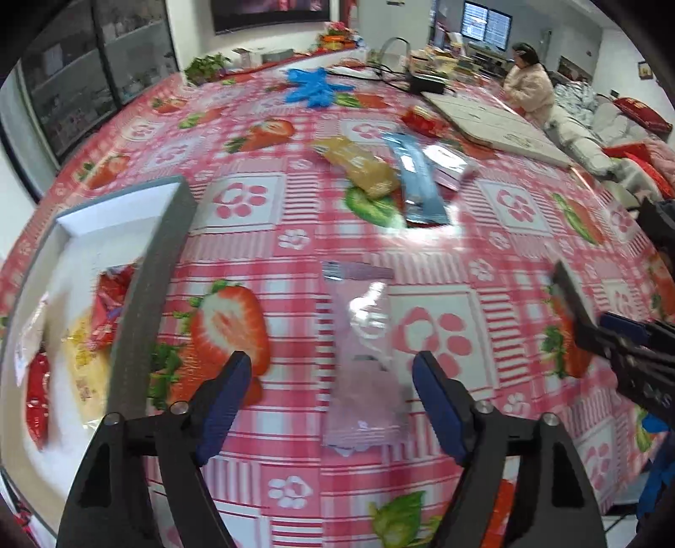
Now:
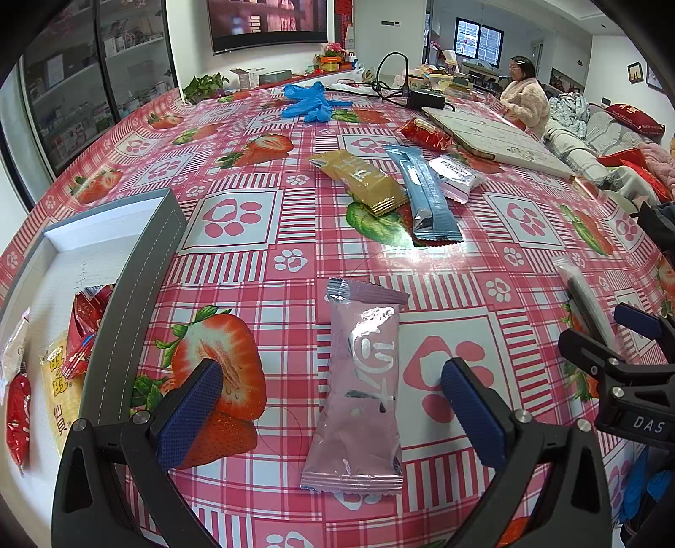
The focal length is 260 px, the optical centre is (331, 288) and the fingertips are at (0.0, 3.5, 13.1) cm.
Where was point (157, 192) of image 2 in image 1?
[168, 178]
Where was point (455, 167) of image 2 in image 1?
[449, 155]
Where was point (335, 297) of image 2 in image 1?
[328, 277]
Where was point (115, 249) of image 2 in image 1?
[130, 231]
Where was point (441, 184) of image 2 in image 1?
[433, 171]
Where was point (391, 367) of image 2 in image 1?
[379, 330]
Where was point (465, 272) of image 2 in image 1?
[451, 252]
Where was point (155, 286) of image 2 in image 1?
[172, 264]
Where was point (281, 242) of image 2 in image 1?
[285, 223]
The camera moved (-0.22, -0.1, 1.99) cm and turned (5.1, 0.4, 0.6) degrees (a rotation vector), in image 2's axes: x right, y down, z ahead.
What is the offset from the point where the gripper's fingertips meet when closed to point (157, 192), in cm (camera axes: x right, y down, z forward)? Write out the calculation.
Match in image 1: (168, 178)
Lens distortion: too large to triangulate
Depth by eye ≈ 14.3 cm
Right of the camera ≈ -12.2 cm
Down from the camera ≈ -6.7 cm
Offset = (right, down, depth) − fingertips = (-12.2, -6.7, 14.3) − (0.0, 3.5, 13.1) = (-12.2, -10.2, 1.2) cm
Between the fingers? no
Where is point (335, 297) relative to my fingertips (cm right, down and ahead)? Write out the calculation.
Match in image 1: (328, 277)
Lens distortion: small
With the camera's turn undone = (328, 277) rotated by (-5.1, -0.4, -0.6) degrees = (326, 300)
Parallax in x = 326 − 335 = -9 px, too small to triangulate
Depth by eye ≈ 11.7 cm
Right of the camera = (x − centre x) × depth ÷ focal length = (335 − 331) × 11.7 ÷ 260 = 0.2 cm
Down from the camera = (y − centre y) × depth ÷ focal length = (297 − 288) × 11.7 ÷ 260 = 0.4 cm
Offset = (right, down, depth) − fingertips = (0.2, 0.4, 11.7) − (0.0, 3.5, 13.1) = (0.2, -3.1, -1.4) cm
Between the fingers? no
